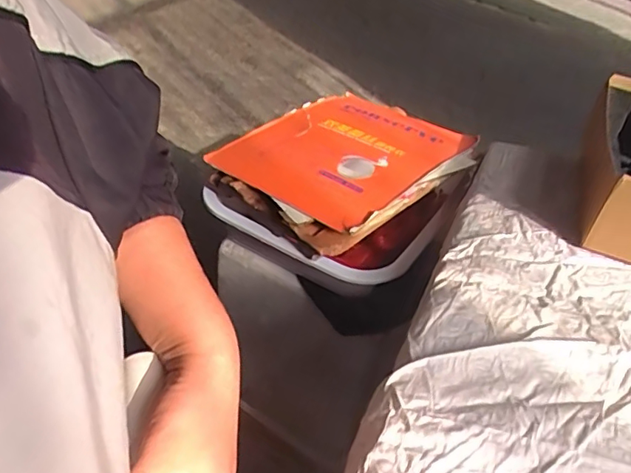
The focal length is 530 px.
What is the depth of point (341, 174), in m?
0.707
